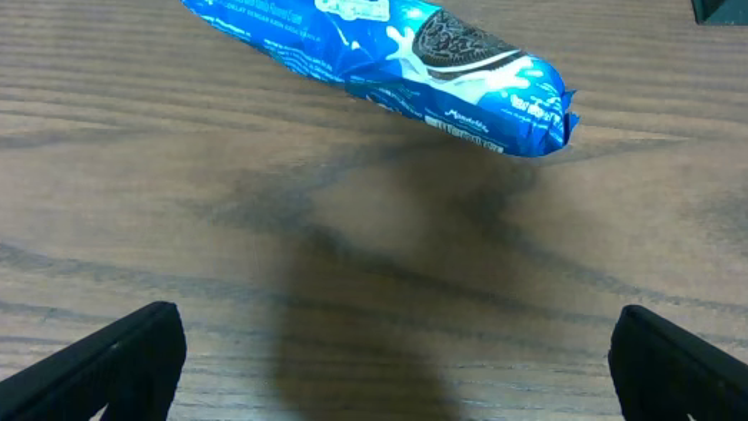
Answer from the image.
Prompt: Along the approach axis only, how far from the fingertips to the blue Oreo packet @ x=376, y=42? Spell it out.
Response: one hundred twenty-five millimetres

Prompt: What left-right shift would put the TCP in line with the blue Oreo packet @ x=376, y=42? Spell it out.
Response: left: seven millimetres

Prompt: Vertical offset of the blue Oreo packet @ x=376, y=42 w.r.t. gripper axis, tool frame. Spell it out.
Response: up: thirty-three millimetres

